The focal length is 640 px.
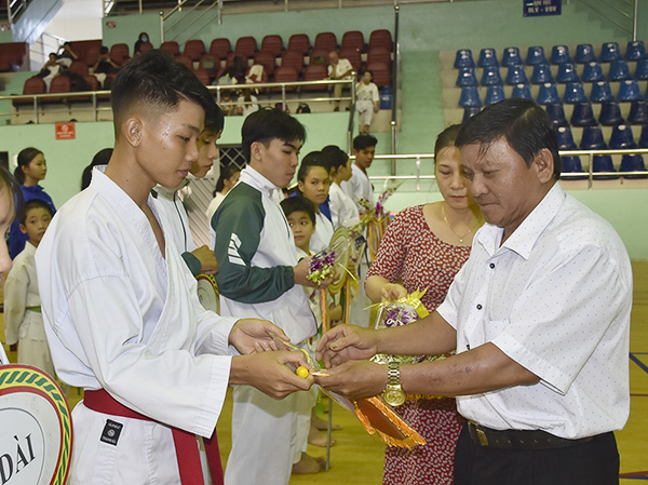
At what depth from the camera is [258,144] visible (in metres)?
3.02

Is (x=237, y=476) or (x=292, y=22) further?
(x=292, y=22)

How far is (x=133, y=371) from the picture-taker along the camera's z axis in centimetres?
139

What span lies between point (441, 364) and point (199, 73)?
11591 mm

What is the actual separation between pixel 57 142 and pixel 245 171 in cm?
837

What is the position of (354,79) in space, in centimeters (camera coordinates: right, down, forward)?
(45, -240, 942)

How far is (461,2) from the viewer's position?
13445 millimetres

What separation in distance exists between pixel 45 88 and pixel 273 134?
1131cm

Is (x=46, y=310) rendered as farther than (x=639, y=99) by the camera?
No

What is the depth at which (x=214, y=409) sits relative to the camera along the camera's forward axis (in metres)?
1.48

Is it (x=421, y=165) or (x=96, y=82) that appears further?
(x=96, y=82)

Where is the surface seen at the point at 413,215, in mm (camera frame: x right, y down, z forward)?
(375, -114, 2693)

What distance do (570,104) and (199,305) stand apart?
36.7 ft

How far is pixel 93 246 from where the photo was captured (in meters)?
1.42

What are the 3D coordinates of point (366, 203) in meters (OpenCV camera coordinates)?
(0.41, -0.37, 6.08)

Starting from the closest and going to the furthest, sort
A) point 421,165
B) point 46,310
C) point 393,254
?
point 46,310, point 393,254, point 421,165

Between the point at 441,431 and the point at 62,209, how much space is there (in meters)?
1.64

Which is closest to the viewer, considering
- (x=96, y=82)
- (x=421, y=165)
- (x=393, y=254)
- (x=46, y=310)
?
(x=46, y=310)

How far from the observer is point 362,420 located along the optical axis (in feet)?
6.51

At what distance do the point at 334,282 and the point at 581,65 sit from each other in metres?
11.1

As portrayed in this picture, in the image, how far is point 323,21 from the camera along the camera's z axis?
14.1m

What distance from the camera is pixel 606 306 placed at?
5.01 ft

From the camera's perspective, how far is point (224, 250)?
269 centimetres
